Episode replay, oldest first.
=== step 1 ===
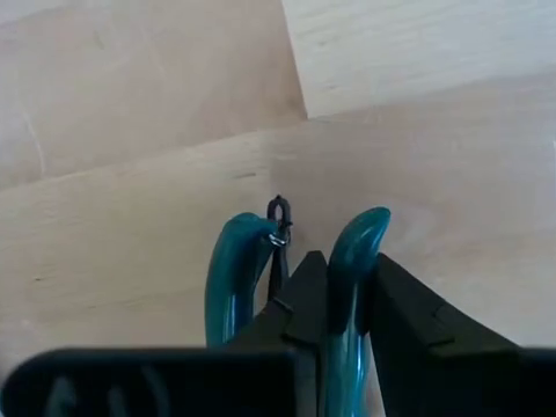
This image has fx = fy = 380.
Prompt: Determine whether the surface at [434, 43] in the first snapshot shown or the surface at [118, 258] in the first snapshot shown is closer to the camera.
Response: surface at [434, 43] in the first snapshot shown

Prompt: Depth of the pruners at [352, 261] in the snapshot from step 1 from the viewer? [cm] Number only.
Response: 8.9

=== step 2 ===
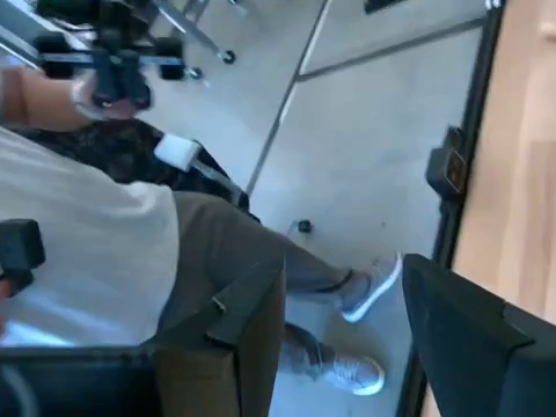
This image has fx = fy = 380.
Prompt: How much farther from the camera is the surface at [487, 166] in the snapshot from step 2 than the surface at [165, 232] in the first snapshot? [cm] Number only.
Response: 31.8

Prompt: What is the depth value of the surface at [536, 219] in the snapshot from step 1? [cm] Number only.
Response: 10.5

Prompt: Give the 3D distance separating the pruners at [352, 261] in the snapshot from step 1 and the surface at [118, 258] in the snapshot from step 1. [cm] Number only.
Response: 8.6

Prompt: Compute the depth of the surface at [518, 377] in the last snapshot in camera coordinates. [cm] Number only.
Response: 5.4

